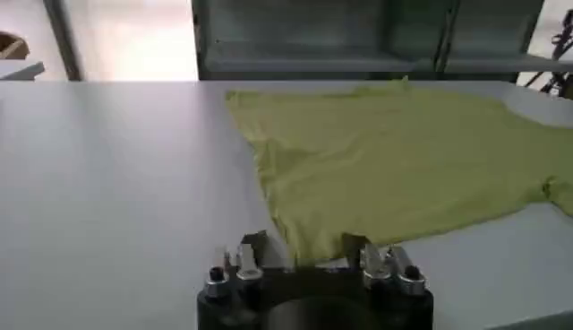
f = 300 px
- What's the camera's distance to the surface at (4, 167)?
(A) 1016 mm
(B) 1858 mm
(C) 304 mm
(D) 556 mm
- C
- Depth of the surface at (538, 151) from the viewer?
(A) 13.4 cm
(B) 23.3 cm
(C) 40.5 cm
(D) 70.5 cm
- C
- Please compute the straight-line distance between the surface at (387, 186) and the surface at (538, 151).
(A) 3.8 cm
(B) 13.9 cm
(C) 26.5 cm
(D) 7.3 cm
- C
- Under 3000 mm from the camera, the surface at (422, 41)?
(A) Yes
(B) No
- A
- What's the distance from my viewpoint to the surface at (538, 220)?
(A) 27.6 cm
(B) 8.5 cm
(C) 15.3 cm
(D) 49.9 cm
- A
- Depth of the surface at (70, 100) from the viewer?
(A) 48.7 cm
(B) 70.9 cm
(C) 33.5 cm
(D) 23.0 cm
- A
